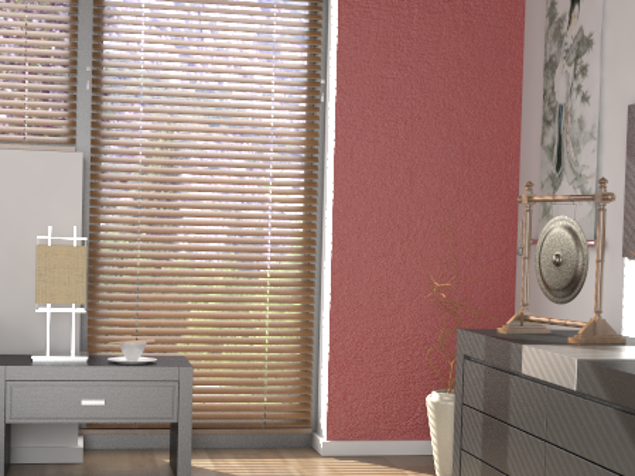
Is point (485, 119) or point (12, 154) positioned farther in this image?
point (485, 119)

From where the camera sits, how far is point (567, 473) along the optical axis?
319 cm

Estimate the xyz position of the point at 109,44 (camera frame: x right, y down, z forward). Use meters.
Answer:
(-0.84, -0.78, 5.17)

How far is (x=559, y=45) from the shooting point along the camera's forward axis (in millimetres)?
4840

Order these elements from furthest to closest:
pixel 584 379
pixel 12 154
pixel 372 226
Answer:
pixel 372 226 → pixel 12 154 → pixel 584 379

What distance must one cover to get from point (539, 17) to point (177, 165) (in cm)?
160

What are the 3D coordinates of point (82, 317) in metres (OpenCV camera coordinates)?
(-0.96, 0.33, 5.16)

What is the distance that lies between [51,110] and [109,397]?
1318mm

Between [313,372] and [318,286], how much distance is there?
14.6 inches

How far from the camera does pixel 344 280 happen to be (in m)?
5.15

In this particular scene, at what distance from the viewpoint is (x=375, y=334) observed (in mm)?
5174

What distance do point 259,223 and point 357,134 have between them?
0.55 metres

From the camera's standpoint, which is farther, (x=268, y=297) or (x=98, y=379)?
(x=268, y=297)

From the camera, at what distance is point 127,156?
206 inches

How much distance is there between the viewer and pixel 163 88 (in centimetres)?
525

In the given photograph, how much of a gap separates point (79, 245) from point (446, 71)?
166 cm

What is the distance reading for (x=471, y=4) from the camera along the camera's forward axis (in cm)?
524

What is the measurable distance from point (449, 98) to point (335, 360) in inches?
46.7

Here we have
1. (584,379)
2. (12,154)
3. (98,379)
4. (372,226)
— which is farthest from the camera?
(372,226)

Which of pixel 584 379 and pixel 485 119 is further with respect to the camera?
pixel 485 119

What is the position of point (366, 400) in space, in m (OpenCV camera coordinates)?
(0.21, 0.67, 5.17)

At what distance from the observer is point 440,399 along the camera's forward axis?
467cm

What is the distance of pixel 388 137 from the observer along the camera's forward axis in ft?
17.0
